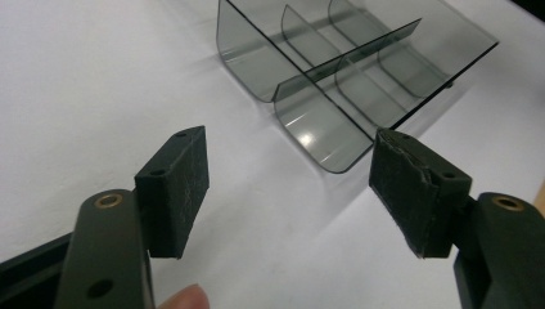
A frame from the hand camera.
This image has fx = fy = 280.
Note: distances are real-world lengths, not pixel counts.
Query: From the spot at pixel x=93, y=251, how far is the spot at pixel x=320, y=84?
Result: 18 cm
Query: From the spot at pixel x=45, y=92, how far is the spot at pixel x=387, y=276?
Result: 21 cm
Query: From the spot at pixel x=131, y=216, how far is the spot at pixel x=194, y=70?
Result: 14 cm
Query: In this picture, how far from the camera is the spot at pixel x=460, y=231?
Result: 7 cm
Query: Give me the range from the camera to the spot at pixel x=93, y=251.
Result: 6 cm
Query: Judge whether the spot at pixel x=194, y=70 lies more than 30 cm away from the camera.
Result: no
